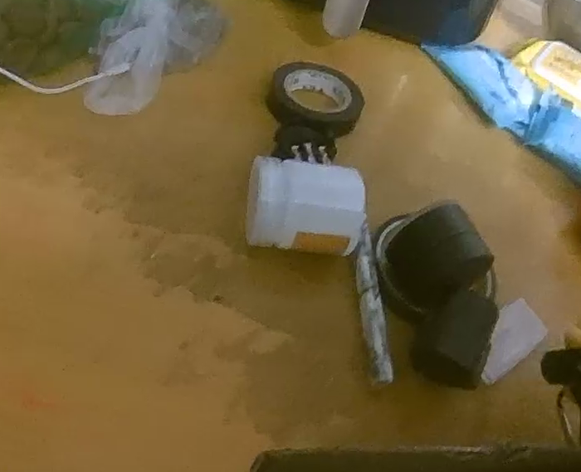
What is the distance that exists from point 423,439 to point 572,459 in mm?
87

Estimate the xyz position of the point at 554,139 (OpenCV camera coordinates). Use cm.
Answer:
(22.6, -9.0, 49.4)

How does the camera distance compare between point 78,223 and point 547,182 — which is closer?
point 78,223

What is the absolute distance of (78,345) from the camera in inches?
12.31

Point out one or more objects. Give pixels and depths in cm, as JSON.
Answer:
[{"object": "open cardboard box", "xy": [465, 466], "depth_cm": 26.1}]

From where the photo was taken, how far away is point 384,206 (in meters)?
0.43

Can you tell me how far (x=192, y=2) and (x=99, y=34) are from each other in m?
0.10

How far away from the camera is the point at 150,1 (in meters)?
0.46

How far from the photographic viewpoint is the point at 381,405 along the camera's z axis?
1.094 ft

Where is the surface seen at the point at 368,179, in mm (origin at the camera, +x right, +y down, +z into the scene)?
(56, -41, 441)

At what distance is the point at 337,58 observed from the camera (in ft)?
1.74

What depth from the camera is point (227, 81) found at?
475mm

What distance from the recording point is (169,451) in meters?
0.29

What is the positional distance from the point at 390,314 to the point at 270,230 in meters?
0.09

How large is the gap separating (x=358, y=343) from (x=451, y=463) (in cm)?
10.9

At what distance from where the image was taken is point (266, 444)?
0.30 metres

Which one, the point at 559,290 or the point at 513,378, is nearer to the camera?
the point at 513,378

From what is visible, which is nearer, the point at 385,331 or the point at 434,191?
the point at 385,331
